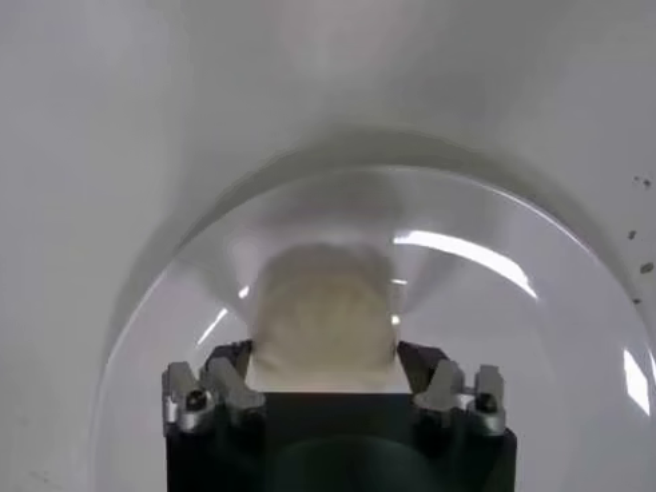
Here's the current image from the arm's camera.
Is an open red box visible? Nope
